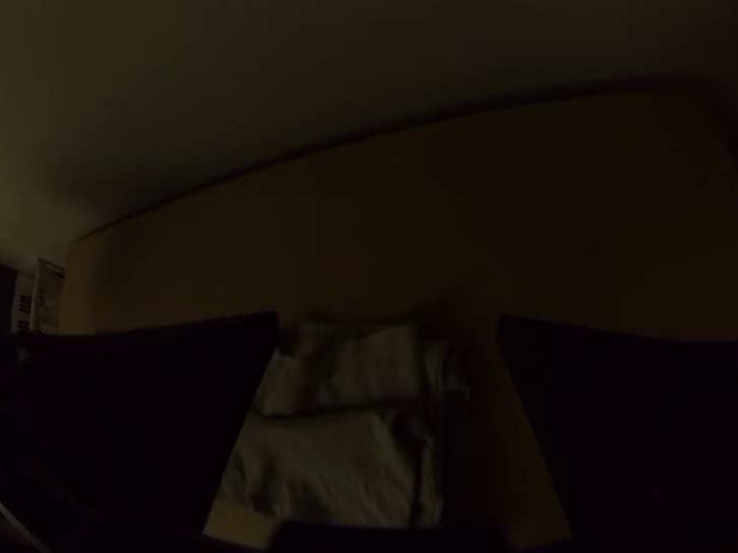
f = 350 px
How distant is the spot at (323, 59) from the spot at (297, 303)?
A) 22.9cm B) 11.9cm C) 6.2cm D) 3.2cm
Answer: A)
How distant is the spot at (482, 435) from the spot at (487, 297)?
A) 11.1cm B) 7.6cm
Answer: A)
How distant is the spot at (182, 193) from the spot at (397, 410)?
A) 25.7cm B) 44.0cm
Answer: B)
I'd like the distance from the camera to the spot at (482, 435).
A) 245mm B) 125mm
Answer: A)
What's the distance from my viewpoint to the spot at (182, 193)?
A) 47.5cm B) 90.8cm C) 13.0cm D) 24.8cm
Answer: A)
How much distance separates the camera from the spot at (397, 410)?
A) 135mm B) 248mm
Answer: B)
